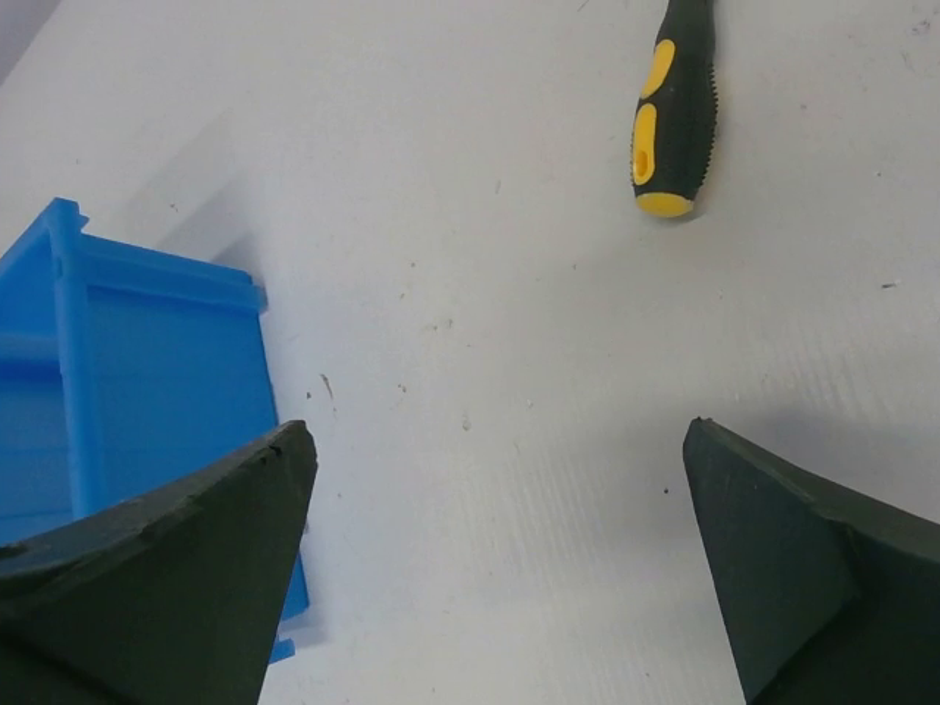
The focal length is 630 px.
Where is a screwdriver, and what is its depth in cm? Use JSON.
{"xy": [677, 106], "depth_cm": 22.5}
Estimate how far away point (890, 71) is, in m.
0.21
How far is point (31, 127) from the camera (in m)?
0.63
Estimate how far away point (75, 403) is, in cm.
28.2
